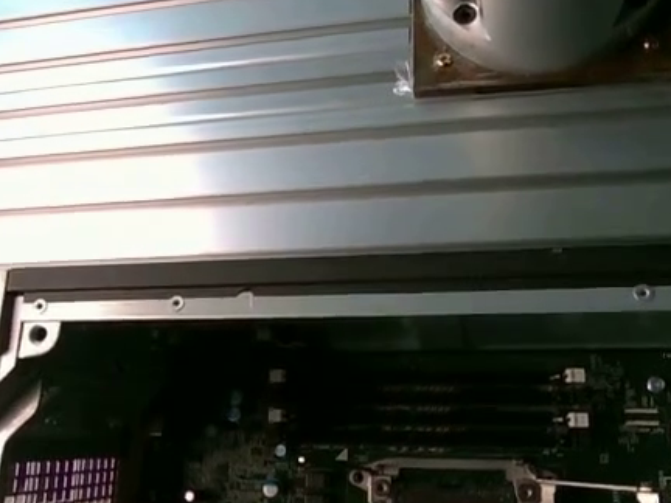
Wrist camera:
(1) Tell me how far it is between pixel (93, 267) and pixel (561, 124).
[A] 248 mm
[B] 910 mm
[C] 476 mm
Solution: [A]
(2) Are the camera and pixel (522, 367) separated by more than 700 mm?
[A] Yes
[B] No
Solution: [B]
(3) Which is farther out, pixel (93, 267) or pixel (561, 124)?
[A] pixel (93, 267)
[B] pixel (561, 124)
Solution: [B]
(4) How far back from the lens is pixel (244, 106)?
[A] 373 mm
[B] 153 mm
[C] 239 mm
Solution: [A]
